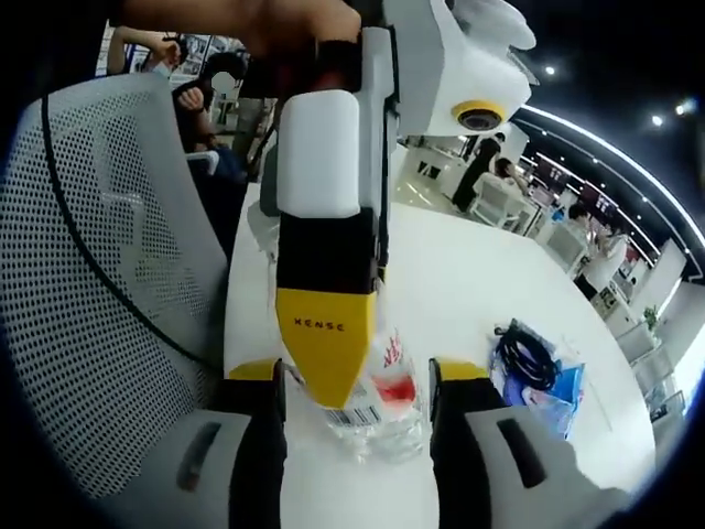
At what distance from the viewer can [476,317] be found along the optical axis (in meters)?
0.30

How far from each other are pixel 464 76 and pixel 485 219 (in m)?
3.02

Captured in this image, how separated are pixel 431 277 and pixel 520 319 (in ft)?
0.64

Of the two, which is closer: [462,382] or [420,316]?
[462,382]

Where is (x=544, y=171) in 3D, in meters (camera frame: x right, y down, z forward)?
(2.850, -1.345, 2.467)

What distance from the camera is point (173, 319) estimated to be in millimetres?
126

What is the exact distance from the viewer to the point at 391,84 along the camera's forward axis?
2.71 inches

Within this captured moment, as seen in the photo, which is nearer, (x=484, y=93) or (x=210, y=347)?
(x=484, y=93)

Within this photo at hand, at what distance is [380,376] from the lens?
8.2cm

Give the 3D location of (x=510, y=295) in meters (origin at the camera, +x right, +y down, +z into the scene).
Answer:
(0.304, 0.070, 0.383)

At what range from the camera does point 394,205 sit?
1.757ft

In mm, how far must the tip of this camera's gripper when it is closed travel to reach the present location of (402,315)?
141

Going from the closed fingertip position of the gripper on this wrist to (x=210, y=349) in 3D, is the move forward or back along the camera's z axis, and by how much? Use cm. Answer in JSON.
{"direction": "forward", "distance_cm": 3.6}

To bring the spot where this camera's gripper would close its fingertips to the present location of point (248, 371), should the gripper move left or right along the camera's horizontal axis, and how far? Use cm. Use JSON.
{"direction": "left", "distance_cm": 5.7}

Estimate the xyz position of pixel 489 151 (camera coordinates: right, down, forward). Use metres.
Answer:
(2.017, -1.646, 2.827)

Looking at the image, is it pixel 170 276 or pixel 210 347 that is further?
pixel 210 347

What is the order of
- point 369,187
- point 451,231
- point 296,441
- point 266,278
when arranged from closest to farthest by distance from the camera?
point 369,187
point 296,441
point 266,278
point 451,231

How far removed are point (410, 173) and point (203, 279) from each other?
5.08m

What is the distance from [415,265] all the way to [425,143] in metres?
5.99

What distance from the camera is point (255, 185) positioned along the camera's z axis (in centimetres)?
40.3

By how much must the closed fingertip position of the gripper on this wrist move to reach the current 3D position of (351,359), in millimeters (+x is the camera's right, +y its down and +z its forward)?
(-12, -30, -72)

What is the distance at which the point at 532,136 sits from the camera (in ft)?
13.28

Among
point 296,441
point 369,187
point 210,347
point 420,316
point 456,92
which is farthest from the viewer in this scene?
point 420,316

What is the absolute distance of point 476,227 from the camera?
2.100ft

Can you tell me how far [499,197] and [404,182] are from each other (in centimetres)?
180.8

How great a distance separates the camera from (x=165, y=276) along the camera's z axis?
0.12 metres

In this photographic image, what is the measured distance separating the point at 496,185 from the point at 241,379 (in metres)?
3.13
